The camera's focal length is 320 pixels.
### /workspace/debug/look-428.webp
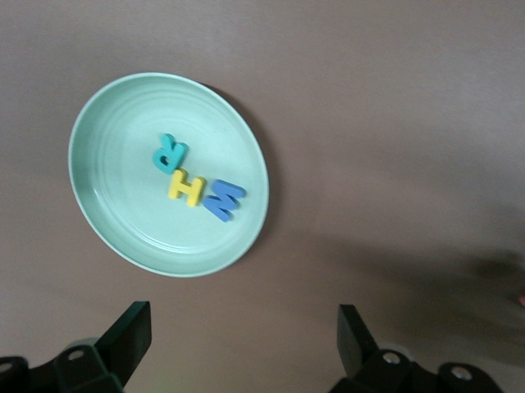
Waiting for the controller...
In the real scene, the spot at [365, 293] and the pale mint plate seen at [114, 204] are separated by 283 mm, point to point.
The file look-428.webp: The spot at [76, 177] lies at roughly 313 mm from the camera.
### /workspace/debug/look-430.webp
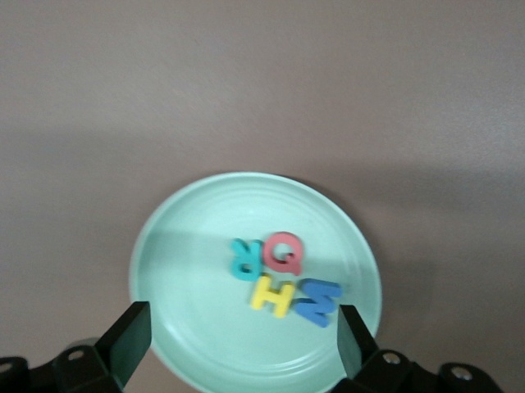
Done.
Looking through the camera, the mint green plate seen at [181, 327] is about 283 mm away.
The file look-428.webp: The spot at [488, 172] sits 275 mm from the camera.
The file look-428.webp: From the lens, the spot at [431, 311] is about 330 mm away.
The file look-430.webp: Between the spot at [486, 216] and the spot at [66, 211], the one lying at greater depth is the spot at [66, 211].
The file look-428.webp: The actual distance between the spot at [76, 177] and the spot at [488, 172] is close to 384 mm.
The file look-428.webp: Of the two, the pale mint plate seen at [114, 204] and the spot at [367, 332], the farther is the pale mint plate seen at [114, 204].
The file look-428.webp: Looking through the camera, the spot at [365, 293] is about 335 mm away.
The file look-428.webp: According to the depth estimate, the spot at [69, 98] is 313 mm from the camera.
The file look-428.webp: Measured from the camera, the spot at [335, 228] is 315 mm away.
